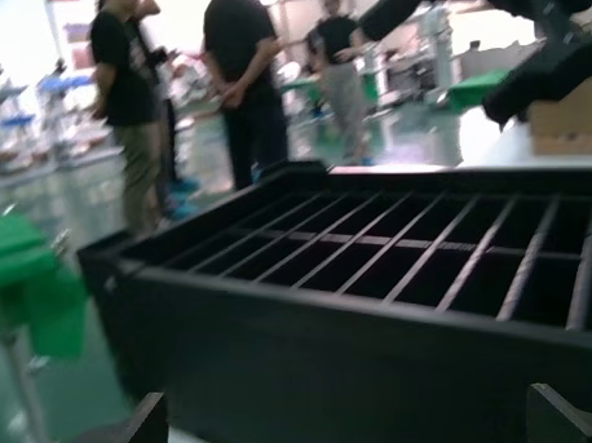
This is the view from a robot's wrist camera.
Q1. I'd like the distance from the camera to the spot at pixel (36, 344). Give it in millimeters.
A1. Looks like 1060 millimeters.

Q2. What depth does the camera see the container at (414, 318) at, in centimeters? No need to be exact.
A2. It's about 27 centimeters away.

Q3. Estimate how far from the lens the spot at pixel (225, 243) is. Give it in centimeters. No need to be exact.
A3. Roughly 52 centimeters from the viewpoint.

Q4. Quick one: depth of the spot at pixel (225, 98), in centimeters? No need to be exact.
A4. Looks like 246 centimeters.

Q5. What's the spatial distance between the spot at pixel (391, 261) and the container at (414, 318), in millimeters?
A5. Around 175 millimeters, point to point.

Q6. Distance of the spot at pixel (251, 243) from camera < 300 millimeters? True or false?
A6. false

